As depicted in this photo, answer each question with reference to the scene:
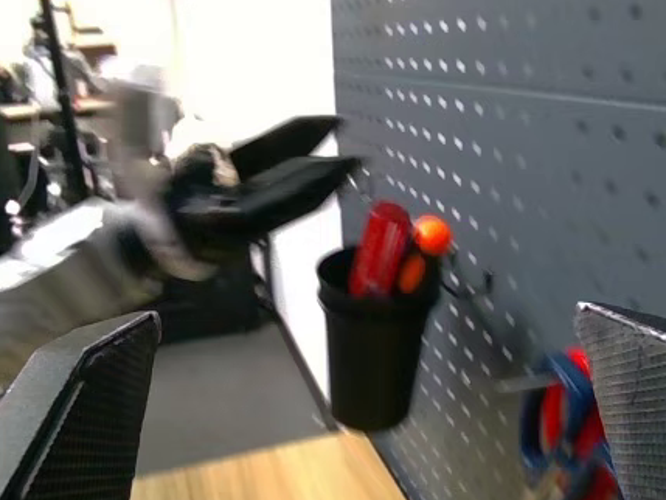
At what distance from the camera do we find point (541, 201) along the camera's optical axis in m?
0.342

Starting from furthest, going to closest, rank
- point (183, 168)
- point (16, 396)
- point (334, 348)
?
point (334, 348), point (183, 168), point (16, 396)

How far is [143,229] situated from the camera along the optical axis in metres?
0.348

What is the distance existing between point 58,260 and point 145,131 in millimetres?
92

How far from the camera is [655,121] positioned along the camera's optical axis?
0.258 metres

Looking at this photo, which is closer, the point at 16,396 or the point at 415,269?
the point at 16,396

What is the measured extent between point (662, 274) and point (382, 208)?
16.0cm

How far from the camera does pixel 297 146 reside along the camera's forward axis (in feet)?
1.242

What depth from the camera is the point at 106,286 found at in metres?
0.359

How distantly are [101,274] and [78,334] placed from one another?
0.952 feet

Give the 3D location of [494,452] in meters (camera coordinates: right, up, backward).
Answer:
(0.118, -0.149, -0.442)

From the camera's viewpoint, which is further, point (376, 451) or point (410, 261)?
point (376, 451)

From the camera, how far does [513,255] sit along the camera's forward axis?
37.7cm

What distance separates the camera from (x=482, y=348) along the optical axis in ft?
1.430

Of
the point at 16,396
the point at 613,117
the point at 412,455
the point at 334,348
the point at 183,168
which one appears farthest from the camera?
the point at 412,455

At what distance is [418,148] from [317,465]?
1.194 ft

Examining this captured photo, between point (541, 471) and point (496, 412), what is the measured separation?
136mm

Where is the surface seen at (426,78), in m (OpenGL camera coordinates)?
(0.067, 0.124, -0.455)

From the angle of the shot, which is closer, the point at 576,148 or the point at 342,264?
the point at 576,148

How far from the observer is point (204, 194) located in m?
0.342

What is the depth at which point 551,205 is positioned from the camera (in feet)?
1.090

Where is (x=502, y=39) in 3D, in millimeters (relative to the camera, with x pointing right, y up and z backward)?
(95, 118, -354)

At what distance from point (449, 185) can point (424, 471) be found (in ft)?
1.004
